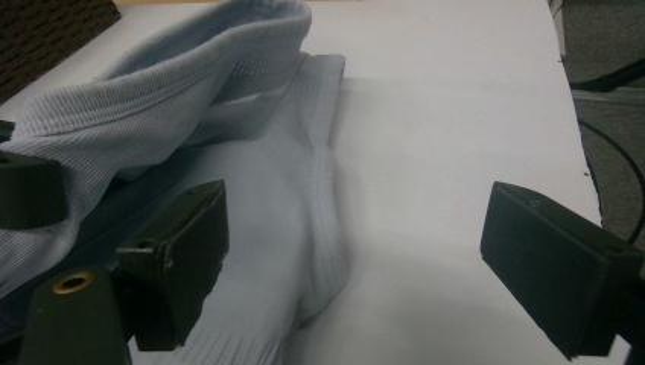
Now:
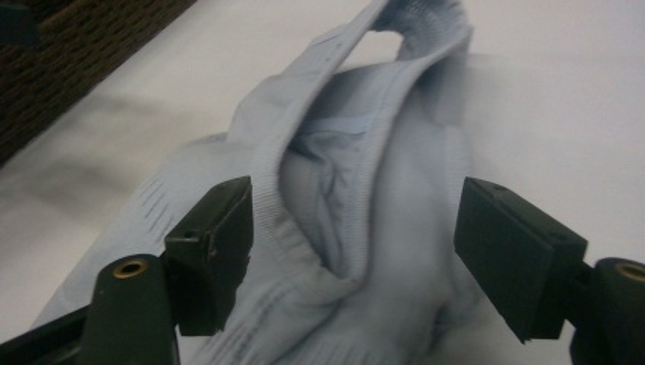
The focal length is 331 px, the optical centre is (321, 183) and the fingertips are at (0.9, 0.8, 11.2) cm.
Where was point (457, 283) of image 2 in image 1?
[315, 277]
